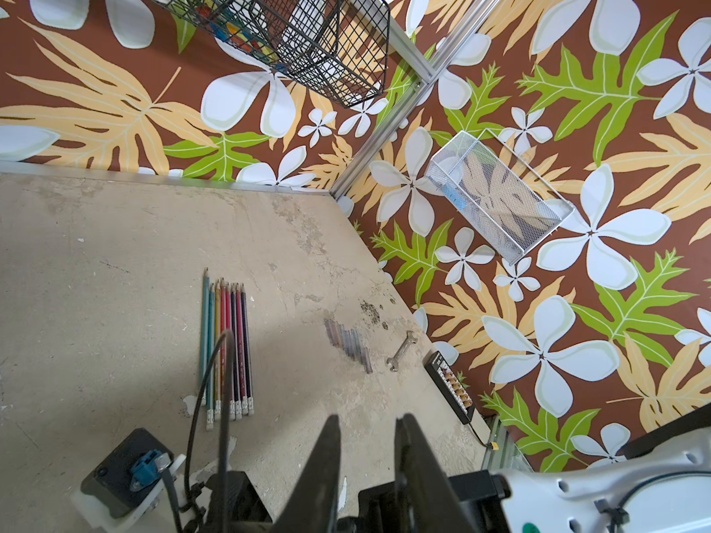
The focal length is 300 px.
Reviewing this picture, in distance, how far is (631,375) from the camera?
1.921 feet

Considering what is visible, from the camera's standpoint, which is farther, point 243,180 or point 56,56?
point 243,180

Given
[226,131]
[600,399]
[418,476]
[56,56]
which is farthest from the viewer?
[600,399]

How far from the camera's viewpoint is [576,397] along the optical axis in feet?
2.123

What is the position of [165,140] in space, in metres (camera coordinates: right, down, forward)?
(-0.303, -0.190, 0.494)

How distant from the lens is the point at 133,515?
17.7 cm

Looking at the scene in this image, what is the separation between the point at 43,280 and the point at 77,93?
21.9 cm

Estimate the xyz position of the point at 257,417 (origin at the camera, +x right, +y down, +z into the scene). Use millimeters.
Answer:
(-122, 178, 385)

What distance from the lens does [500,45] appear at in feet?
2.131

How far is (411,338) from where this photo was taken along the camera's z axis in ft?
2.329

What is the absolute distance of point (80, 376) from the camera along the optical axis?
30.2 cm

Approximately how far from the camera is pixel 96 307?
34.4 cm

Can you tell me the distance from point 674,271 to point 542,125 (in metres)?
0.362

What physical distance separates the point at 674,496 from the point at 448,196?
0.562 meters

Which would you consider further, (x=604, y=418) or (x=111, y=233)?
(x=604, y=418)

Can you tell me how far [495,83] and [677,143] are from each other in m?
0.355

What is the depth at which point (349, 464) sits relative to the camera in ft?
1.396

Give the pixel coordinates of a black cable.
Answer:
(226, 391)
